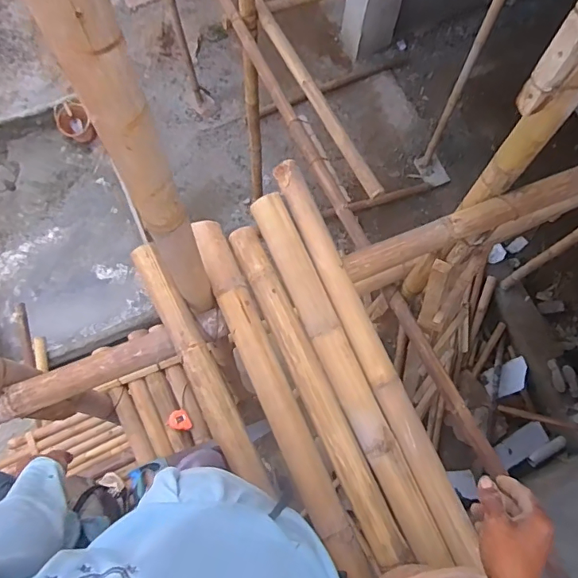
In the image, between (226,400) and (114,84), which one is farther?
(226,400)

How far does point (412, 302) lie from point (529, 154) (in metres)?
0.832

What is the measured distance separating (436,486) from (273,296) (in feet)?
1.491

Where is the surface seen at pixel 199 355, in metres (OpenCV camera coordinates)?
(-0.166, 0.126, 0.883)

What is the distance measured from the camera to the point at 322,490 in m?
0.803

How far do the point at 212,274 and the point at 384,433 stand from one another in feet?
1.415

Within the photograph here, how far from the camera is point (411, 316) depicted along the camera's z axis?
1.695m

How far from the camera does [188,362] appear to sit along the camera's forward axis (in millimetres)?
880

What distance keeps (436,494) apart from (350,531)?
0.165 meters

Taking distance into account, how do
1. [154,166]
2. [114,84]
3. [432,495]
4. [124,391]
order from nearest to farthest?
[114,84], [154,166], [432,495], [124,391]

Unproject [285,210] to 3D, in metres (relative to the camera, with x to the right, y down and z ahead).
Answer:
(-0.007, -0.151, 0.956)

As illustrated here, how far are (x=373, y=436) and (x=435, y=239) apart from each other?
0.435m

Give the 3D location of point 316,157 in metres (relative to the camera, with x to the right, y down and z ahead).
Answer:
(0.110, -0.504, 1.912)

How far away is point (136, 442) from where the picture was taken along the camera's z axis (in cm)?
151.2

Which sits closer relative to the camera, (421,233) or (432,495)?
(432,495)

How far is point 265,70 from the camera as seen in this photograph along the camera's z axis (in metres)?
2.116

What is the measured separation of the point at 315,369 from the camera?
876 millimetres

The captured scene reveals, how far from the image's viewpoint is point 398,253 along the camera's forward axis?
1.006 meters

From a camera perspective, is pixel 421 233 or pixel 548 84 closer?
pixel 548 84

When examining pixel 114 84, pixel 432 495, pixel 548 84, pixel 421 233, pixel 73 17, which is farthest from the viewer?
pixel 421 233

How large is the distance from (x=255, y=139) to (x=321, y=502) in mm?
2310

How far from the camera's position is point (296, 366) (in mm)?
877

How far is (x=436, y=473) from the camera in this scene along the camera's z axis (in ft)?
2.686
